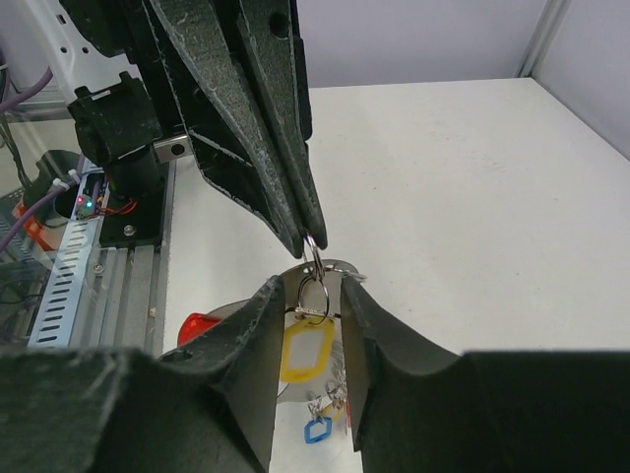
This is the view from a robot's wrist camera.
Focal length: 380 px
[request] is the point at (445,109) more distant from the lens than the point at (108,300)
[reply] Yes.
[request] Depth reading at the point at (138,108) in m?
[reply] About 0.406 m.
[request] Is the point at (581,150) out past 0.34 m from the camera?
[reply] Yes.
[request] Let me know the depth of the point at (235,49). (Unit: m)
[reply] About 0.137 m.
